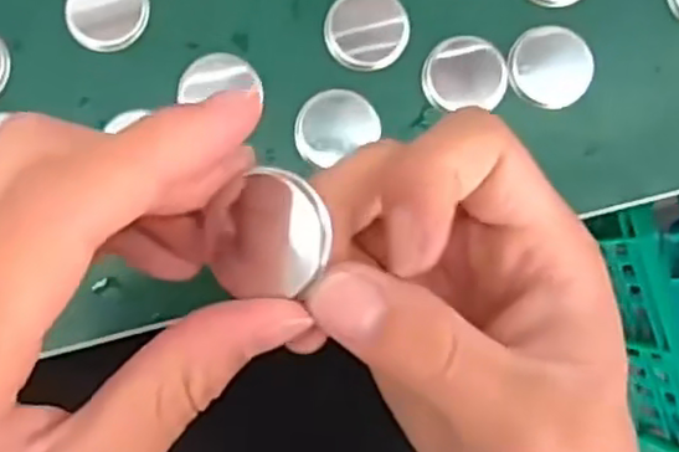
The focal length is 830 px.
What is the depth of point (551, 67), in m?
0.30
